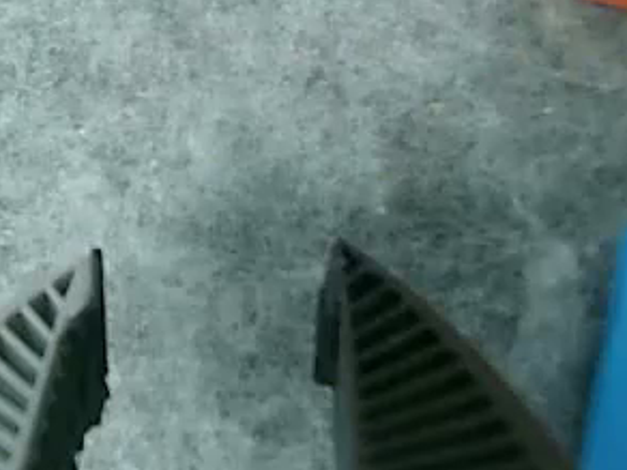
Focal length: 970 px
Query: Measure how far point (256, 428) and point (357, 338) are from each other. (in centimeters) Round it.
Result: In the real scene, point (256, 428) and point (357, 338) are separated by 4 cm, point to point.
Query: Tell me the distance between the camera and point (127, 443). (in centimeters) Round it.
Result: The z-distance from the camera to point (127, 443) is 15 cm.
Query: Estimate the distance from the camera to point (357, 338). (in centimeters) Round it.
Result: Point (357, 338) is at a depth of 11 cm.
Query: Measure point (147, 237) to point (273, 419), straight line. (in centimeters) Round it.
Result: From point (147, 237) to point (273, 419) it is 3 cm.
Query: Roughly how far is point (71, 52) from point (127, 443) in the actual scene in centimeters? Round it.
Result: The estimated distance from point (127, 443) to point (71, 52) is 6 cm.
Query: Is point (147, 237) nearer than 29 cm to the camera or not? Answer yes or no.
Result: Yes
Query: Under 27 cm from the camera, point (615, 258)? Answer yes or no.
Result: Yes
